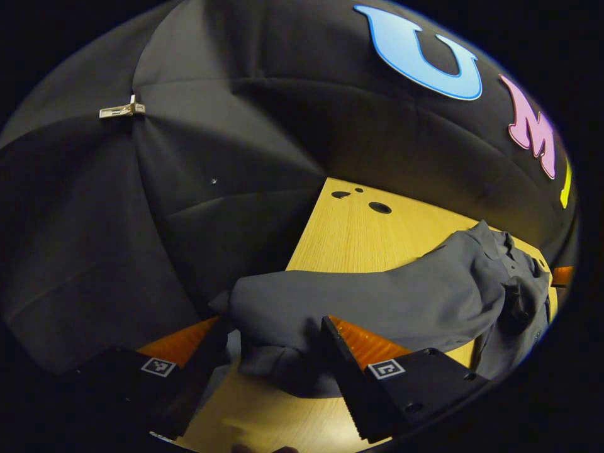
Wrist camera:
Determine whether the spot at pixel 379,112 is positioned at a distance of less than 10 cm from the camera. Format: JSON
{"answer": false}
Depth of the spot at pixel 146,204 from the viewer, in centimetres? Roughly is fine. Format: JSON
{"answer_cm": 32}
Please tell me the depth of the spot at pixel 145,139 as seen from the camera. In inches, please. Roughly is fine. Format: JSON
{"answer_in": 11}
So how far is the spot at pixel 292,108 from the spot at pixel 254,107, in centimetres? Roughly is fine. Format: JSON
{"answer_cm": 9}
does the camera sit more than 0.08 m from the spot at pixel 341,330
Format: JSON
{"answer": true}
